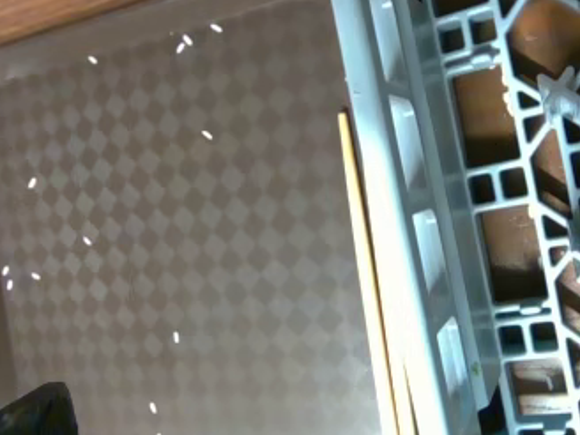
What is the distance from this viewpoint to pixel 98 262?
35.9 cm

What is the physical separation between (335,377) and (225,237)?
94 millimetres

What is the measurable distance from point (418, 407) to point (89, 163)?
0.257 meters

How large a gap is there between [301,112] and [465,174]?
0.091 m

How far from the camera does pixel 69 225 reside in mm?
367

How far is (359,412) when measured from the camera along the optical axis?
289mm

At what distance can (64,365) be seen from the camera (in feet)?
1.246

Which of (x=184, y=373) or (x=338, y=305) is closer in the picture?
(x=338, y=305)

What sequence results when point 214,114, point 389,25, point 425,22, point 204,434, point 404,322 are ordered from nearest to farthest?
1. point 404,322
2. point 389,25
3. point 425,22
4. point 214,114
5. point 204,434

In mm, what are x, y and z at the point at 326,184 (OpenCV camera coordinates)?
(19, -16, 286)

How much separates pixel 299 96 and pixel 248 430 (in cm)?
18.3

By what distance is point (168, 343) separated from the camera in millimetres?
340

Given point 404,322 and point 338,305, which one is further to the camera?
point 338,305

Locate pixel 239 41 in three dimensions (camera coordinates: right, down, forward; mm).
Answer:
(-25, -91, 302)

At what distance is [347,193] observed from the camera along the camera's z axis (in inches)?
11.09

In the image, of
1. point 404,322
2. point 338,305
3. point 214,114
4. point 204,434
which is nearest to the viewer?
point 404,322

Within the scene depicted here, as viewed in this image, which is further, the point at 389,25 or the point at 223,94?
the point at 223,94

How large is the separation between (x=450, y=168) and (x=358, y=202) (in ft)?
0.193

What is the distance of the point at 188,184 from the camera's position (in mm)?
324

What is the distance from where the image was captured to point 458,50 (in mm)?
239

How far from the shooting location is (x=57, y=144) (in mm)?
366

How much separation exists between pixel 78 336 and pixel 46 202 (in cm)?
8.6

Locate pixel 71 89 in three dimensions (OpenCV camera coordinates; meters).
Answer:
(-0.129, -0.077, 0.357)
